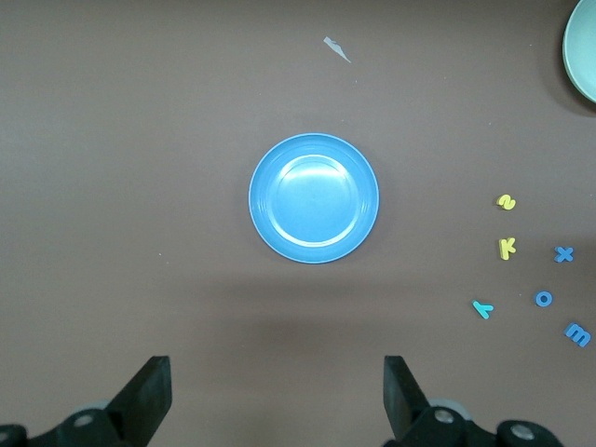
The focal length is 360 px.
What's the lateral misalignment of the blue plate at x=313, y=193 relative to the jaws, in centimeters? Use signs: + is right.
3
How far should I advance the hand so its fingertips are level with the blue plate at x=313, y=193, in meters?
0.41
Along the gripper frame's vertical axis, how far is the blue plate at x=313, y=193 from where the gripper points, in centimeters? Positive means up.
8
